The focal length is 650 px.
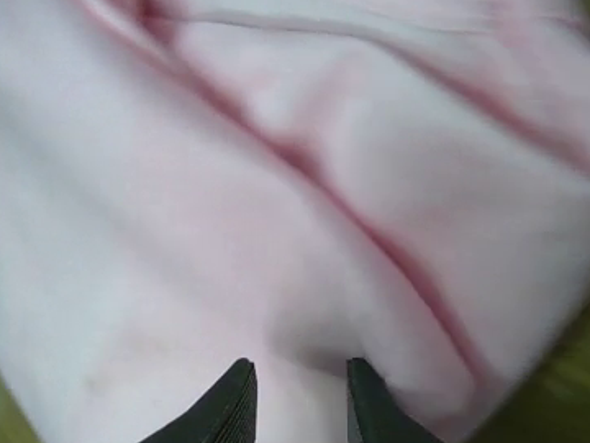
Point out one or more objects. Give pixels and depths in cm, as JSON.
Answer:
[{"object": "pink cloth", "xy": [125, 219], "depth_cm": 18.0}]

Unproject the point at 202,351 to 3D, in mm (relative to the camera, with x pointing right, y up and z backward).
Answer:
(-25, -36, -177)

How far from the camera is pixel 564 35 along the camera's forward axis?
0.105 meters

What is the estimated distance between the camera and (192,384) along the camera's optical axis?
0.183m

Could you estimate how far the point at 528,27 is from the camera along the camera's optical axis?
4.26 inches

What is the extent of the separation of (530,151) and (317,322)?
5.9cm

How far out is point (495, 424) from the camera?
134mm

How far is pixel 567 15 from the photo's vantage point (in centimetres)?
10.6

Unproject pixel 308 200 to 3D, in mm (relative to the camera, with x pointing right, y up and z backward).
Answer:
(3, 4, -137)

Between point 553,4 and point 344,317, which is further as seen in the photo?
point 344,317

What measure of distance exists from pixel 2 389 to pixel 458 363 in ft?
1.037

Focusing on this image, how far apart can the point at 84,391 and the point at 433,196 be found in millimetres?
164

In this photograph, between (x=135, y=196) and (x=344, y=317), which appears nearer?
(x=344, y=317)

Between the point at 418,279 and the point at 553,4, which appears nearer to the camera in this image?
the point at 553,4

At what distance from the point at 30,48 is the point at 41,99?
14 millimetres

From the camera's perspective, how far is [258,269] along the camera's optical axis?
150 mm

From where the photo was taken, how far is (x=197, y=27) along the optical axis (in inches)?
6.42

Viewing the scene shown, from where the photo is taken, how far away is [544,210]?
0.107 metres
